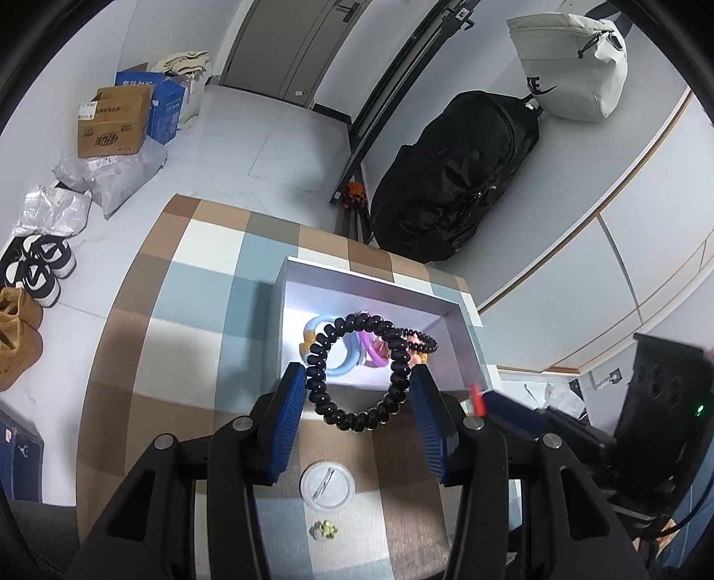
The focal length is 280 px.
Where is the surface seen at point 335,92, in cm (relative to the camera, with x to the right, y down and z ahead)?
(-16.8, -176.0, 178.6)

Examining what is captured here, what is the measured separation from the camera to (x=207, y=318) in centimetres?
20.0

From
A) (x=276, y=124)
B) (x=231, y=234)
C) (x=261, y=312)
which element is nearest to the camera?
(x=261, y=312)

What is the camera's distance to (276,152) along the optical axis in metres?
1.219

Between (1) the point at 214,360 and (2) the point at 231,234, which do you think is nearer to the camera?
(1) the point at 214,360

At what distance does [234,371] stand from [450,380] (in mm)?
197

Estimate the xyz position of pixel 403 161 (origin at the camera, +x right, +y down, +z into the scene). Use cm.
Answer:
(11.3, -34.1, 58.9)

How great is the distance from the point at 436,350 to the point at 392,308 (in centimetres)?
7.0

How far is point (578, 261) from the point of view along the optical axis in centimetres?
41.4

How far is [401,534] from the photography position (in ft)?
0.534

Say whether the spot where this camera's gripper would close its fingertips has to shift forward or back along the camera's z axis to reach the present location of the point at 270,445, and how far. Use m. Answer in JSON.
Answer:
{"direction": "back", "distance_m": 0.062}

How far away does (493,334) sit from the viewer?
64.2 cm

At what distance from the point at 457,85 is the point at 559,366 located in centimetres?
128.4

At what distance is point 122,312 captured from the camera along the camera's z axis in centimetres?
15.9

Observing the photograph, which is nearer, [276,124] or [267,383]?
[267,383]

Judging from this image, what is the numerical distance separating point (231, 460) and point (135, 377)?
5.88 inches

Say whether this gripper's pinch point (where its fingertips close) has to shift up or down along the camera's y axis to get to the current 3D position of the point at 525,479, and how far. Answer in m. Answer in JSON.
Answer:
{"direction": "down", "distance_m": 0.018}

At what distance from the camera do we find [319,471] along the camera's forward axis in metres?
0.172

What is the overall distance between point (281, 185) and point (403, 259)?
0.911 m

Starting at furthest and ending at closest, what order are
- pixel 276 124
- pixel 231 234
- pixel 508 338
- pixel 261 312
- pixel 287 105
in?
pixel 287 105 > pixel 276 124 > pixel 508 338 > pixel 231 234 > pixel 261 312

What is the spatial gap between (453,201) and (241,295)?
41.8 cm

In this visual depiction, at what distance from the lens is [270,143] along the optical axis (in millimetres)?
1251

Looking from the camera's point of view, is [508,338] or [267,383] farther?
[508,338]

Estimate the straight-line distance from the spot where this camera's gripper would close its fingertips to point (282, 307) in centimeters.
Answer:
6.9

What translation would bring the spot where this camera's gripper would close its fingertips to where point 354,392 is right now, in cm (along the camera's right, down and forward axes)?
(-0.1, 2.0, 3.7)

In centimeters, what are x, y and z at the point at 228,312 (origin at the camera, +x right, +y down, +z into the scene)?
(-10.7, 0.7, 21.3)

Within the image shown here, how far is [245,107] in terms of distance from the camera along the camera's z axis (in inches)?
55.64
